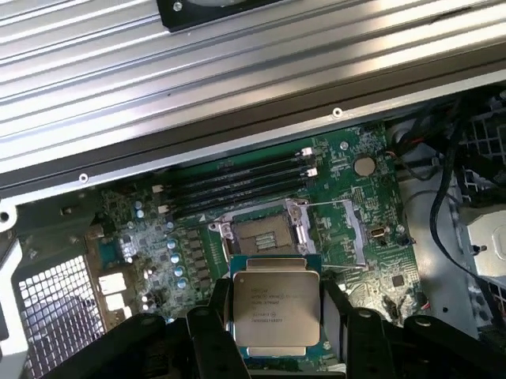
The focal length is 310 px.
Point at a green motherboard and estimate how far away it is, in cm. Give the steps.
Location: (168, 225)
Edge pixels: (138, 278), (402, 219)
Span in pixels = √((402 - 138)² + (278 - 219)²) = 271 px
Actual span ≈ 27.6 cm
Depth = focal length · actual span / span in pixels = 310 · 27.6 / 271 = 31.6 cm
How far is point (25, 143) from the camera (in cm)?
33.9
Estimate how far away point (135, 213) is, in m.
0.32
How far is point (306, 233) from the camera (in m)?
0.30
